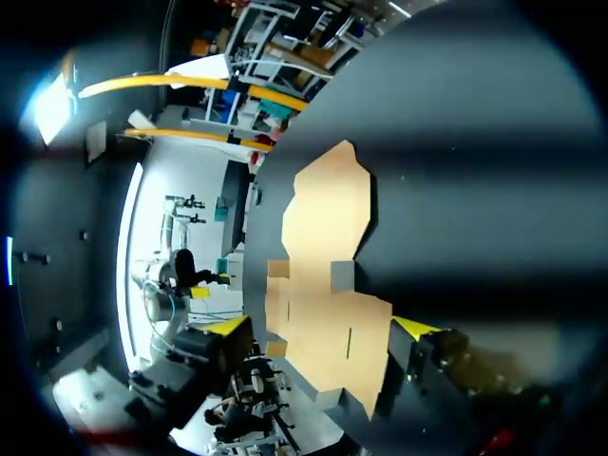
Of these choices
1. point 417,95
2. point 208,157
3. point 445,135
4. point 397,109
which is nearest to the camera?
point 445,135

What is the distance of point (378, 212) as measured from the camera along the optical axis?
0.220 metres

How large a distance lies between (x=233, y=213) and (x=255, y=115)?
2.184m

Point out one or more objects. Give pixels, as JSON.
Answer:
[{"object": "blank", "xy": [327, 285]}]

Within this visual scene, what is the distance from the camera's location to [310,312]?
322 mm

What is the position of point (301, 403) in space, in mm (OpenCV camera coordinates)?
(-192, 1887, 1801)

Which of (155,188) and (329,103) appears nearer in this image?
(329,103)

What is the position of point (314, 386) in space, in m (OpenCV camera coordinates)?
(-0.005, 0.243, 0.278)

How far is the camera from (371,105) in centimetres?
23.8

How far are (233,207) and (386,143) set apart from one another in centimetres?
152.2

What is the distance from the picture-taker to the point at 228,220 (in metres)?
1.790

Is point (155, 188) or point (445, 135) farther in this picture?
point (155, 188)

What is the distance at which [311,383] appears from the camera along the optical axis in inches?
11.34

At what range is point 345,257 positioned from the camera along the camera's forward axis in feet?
0.851

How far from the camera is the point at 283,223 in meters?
0.456

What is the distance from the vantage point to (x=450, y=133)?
0.139 metres

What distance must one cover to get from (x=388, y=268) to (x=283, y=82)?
3.101 m

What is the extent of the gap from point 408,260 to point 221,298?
319.9cm
